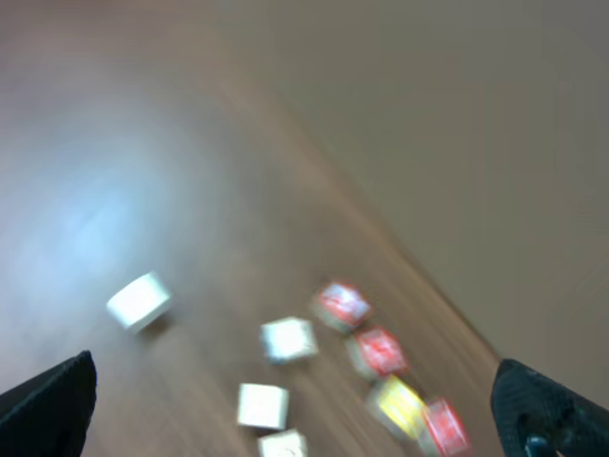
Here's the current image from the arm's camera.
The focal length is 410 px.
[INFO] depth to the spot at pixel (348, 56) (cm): 39.0
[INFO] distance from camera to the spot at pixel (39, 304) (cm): 33.2
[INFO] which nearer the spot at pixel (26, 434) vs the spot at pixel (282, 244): spot at pixel (26, 434)
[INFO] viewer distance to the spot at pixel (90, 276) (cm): 35.0
